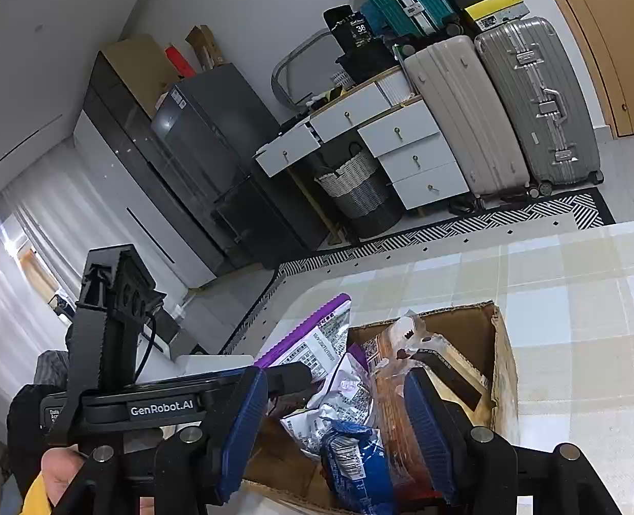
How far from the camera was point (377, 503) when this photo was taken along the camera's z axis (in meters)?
0.131

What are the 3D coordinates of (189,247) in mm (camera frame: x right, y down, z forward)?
(-1253, -126, 2918)

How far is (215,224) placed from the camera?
96.88 inches

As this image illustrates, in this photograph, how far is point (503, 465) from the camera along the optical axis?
0.053m

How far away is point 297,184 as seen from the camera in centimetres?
203.4

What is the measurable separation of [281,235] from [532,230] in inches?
60.10

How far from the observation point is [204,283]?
3.229 meters

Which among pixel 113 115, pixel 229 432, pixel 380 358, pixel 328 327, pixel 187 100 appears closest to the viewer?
pixel 229 432

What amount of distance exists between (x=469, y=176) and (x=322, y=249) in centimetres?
108.5

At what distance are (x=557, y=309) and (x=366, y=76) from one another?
1.360 meters

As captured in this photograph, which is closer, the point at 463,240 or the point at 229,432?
the point at 229,432

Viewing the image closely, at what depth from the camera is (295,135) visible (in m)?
1.539

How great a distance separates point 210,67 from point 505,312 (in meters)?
2.359

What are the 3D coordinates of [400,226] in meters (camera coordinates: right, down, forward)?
(0.456, -0.174, 1.683)

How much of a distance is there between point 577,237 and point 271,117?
210.7 cm

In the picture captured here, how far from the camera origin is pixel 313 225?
6.919 ft

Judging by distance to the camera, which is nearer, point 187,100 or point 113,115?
point 187,100

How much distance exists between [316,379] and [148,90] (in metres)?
2.627

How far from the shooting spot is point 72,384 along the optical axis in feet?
0.419

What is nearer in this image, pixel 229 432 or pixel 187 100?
pixel 229 432

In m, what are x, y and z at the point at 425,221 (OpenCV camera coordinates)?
(0.558, -0.197, 1.548)

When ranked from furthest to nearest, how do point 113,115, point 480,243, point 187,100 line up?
point 113,115, point 187,100, point 480,243

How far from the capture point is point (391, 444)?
148 mm
